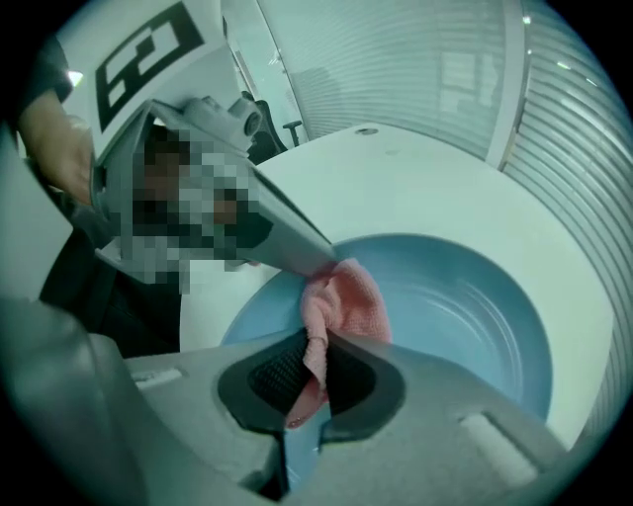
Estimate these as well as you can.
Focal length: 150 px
distance from camera to the spot at pixel (270,147): 108 cm
range the spot at pixel (312,351) to the cloth at pixel (347,301): 4 cm
viewer distance to the cloth at pixel (347,301): 11 cm
camera depth of the spot at pixel (289,173): 29 cm
depth at the spot at pixel (312,351): 9 cm
range to the spot at pixel (358,188): 20 cm
